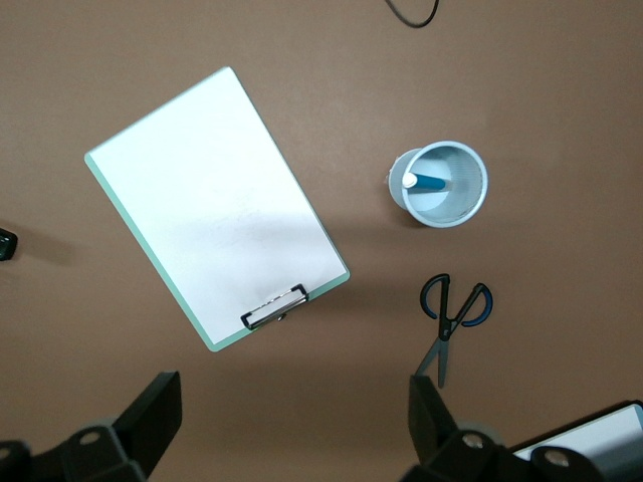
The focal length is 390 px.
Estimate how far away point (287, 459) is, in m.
0.568
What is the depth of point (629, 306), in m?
0.527
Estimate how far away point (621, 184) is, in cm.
49.9
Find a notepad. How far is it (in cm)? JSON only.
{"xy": [199, 181], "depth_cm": 49.7}
